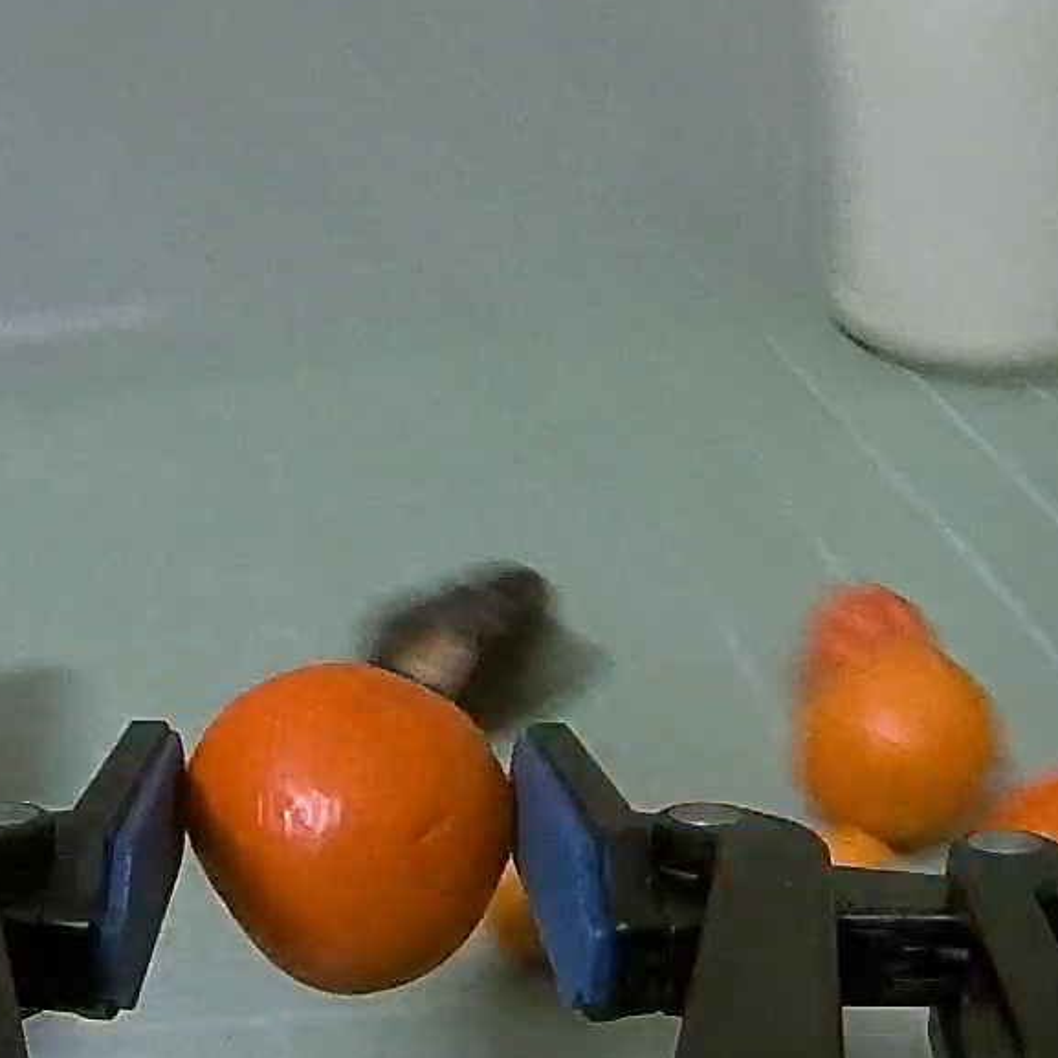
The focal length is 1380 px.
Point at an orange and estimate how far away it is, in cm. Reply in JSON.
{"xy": [347, 802], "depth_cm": 12.5}
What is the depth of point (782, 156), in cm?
54.7
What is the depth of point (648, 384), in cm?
48.5
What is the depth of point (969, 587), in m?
0.330
